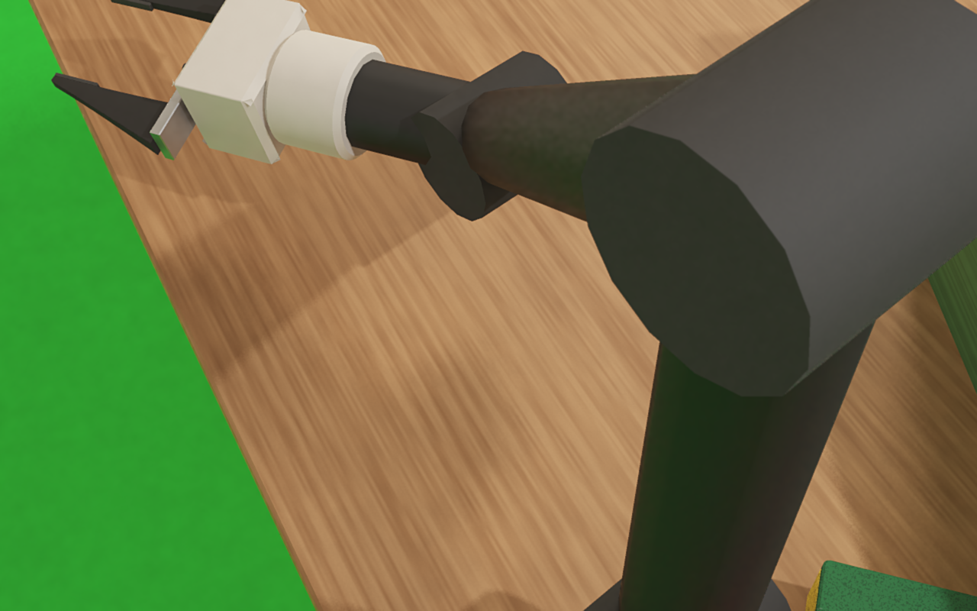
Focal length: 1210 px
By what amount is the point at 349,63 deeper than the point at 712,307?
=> About 0.349 metres further away.
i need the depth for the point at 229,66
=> The camera is 0.583 metres from the point at 229,66.
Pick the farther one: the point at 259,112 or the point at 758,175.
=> the point at 259,112
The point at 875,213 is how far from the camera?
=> 0.202 metres or so.
